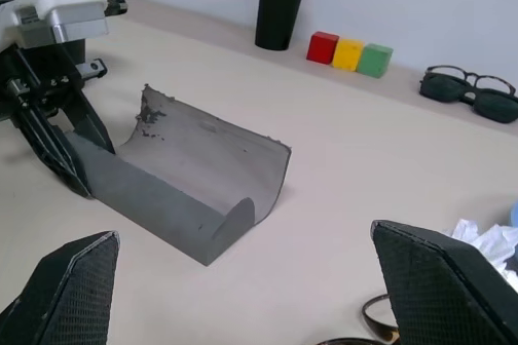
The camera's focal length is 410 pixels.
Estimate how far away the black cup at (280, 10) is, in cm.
66.9
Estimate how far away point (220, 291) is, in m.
0.243
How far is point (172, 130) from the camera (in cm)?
32.7
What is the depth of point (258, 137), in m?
0.294
